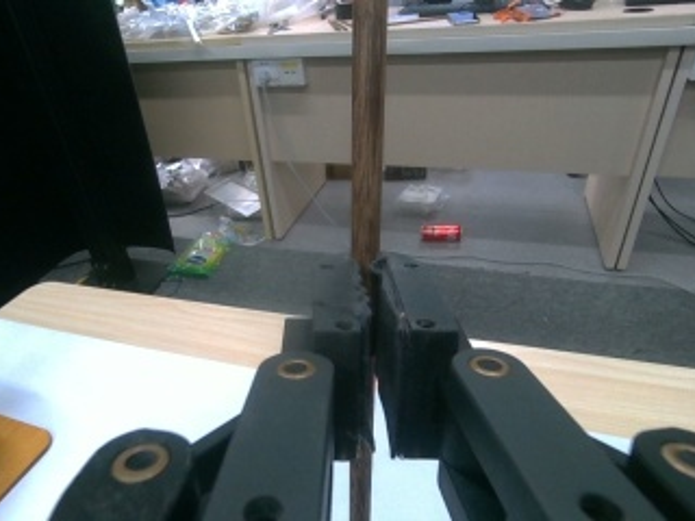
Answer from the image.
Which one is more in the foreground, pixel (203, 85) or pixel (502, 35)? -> pixel (502, 35)
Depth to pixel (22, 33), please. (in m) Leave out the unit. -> 1.13
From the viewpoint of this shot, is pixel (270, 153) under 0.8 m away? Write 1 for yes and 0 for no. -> 0
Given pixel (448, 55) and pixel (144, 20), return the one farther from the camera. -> pixel (144, 20)
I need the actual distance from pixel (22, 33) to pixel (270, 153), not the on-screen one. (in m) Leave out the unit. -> 0.79
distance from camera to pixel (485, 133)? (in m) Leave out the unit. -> 1.45
